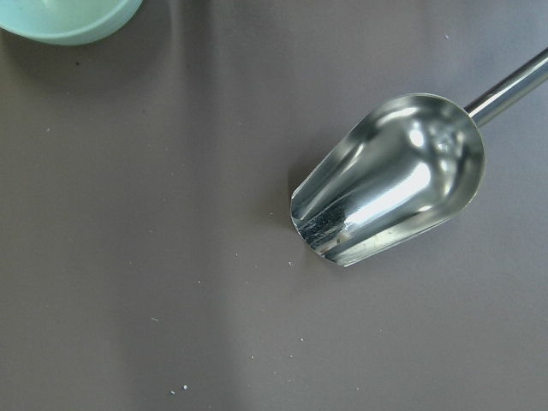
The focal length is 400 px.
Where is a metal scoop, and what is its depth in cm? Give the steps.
Position in the image: (404, 171)
Opposite edges: (401, 97), (457, 213)
Span in pixels = √((457 - 401)² + (213 - 97)²) = 129 px
Physical span ≈ 9.5 cm
Distance = focal length × physical span / span in pixels = 400 × 9.5 / 129 = 29.5 cm
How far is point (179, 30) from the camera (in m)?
0.320
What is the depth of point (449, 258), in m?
0.325
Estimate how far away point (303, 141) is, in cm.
32.3
